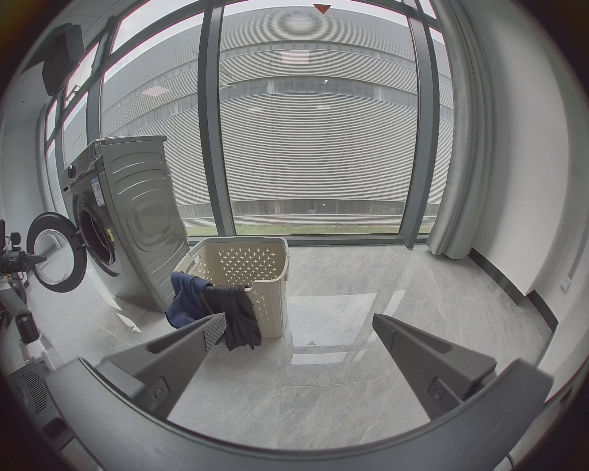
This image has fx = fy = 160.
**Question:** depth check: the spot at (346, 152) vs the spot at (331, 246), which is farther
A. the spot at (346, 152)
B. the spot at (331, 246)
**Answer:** B

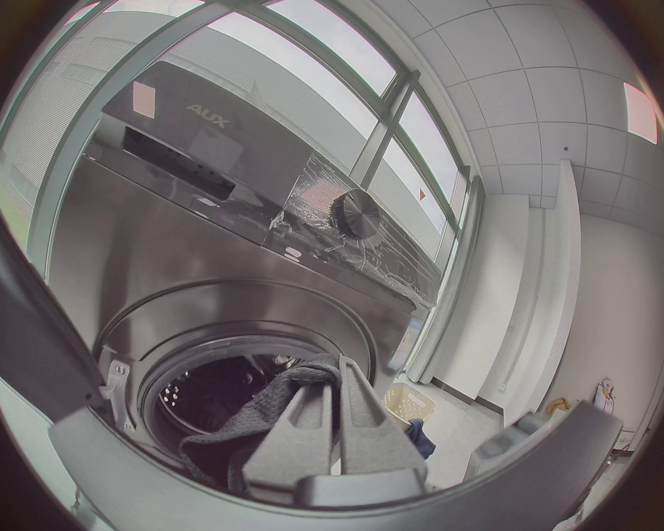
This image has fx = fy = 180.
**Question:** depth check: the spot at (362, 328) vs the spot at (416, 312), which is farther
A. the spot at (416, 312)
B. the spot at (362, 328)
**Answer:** A

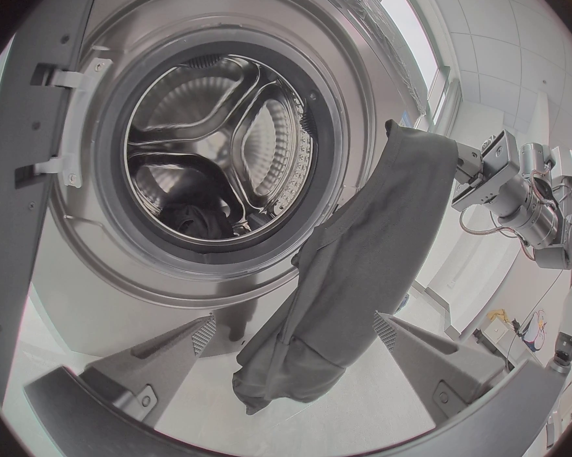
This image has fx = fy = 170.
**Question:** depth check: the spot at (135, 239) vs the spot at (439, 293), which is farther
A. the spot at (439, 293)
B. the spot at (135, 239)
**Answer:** A

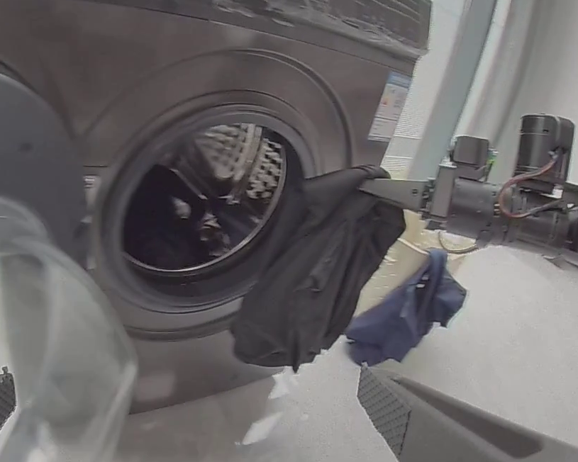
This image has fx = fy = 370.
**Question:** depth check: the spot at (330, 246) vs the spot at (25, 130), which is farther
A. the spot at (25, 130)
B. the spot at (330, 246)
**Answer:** B

